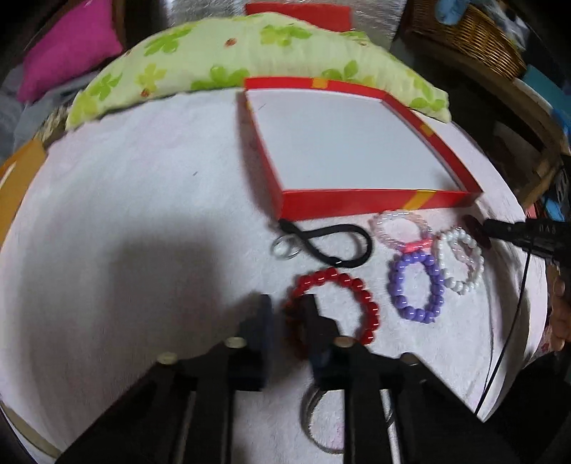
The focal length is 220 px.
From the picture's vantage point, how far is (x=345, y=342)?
0.255 feet

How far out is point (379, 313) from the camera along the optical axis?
132 millimetres

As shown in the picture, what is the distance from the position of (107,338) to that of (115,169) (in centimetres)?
17.7

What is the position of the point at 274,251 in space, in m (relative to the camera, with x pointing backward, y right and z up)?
(-0.148, -0.007, -0.004)

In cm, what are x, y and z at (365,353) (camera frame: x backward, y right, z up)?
(-7.1, 3.0, -4.1)

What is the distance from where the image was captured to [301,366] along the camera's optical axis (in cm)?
11.3

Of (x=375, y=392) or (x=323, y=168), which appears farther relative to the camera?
(x=323, y=168)

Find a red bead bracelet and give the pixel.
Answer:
[335, 303]

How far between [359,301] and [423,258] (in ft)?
0.232

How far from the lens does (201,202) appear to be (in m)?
0.163

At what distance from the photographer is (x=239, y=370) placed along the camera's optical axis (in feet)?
0.228

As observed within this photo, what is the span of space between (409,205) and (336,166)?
77mm

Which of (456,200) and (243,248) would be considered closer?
(243,248)

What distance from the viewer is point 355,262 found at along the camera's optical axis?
14.4cm

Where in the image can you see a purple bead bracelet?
(416,286)

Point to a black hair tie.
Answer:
[332,243]

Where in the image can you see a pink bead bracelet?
(400, 228)

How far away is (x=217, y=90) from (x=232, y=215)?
28.6cm

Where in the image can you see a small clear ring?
(284, 248)

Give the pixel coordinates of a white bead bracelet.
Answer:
(460, 261)

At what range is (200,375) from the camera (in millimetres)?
62

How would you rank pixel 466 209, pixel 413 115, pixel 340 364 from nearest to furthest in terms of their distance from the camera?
pixel 340 364
pixel 466 209
pixel 413 115

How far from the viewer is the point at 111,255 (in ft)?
0.426
